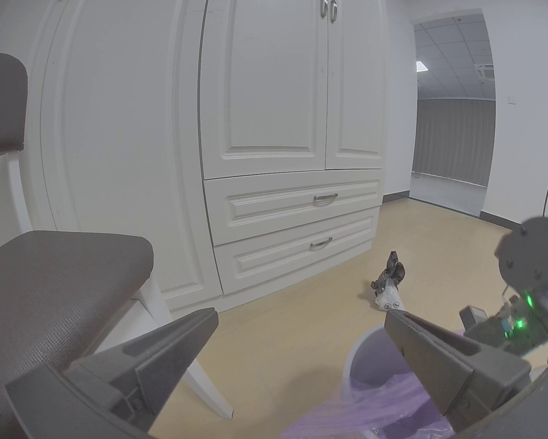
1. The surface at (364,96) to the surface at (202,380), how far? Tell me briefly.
The real-world distance between the surface at (364,96) and the surface at (202,380) is approximately 94.7 centimetres.
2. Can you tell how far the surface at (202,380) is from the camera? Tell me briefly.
From the lens, the surface at (202,380) is about 22.4 centimetres away.
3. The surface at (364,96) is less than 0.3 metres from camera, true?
no
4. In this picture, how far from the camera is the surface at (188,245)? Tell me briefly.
Looking through the camera, the surface at (188,245) is about 48.4 centimetres away.
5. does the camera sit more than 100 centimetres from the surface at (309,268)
no
